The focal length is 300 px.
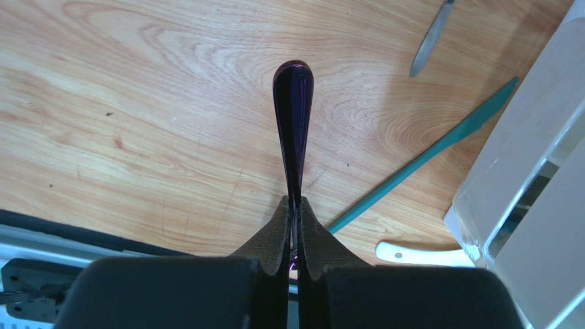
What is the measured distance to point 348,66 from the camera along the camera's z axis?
0.635ft

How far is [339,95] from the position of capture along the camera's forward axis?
7.97 inches

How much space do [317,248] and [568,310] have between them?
102mm

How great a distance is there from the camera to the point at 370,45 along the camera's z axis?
18.8cm

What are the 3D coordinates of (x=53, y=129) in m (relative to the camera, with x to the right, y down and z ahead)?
(-0.169, -0.026, 0.204)

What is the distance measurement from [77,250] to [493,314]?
31.5 centimetres

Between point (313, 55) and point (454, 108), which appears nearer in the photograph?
point (313, 55)

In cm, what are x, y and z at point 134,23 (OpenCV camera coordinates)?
(-9.7, -8.6, 17.6)

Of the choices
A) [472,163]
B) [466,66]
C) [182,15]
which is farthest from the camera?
[472,163]

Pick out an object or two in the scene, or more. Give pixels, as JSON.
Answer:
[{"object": "purple spoon", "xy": [293, 116]}]

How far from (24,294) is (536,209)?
0.382 m

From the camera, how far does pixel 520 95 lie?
0.528 feet

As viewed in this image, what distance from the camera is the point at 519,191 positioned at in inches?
5.57

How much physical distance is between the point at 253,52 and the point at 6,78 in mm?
158

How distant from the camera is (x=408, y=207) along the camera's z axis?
9.83 inches

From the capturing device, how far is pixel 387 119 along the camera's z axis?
8.36 inches

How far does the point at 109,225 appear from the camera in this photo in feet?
0.802

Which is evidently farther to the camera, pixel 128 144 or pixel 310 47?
pixel 128 144
